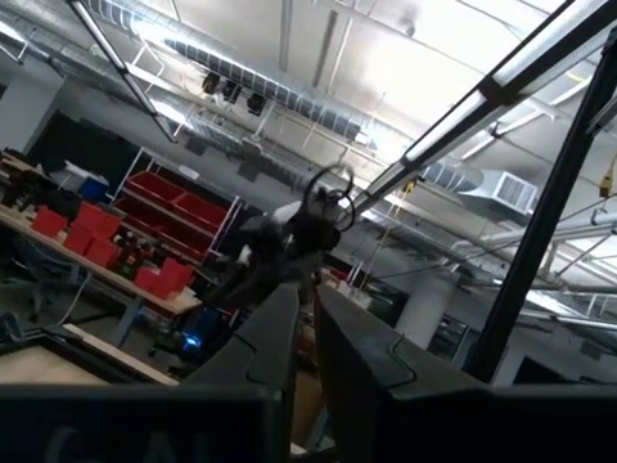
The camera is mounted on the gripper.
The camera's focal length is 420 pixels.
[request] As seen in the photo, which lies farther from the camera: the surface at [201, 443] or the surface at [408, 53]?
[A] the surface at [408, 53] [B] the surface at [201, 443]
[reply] [A]
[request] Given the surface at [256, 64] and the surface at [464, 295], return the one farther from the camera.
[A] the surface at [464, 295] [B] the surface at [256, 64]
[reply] [A]
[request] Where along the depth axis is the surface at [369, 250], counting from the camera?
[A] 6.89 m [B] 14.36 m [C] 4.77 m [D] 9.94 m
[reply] [C]
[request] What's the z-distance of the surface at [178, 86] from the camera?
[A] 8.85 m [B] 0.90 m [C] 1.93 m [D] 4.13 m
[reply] [D]
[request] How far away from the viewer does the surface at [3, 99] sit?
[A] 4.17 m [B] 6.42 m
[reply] [A]
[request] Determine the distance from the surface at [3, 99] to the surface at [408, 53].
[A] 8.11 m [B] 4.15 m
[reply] [B]
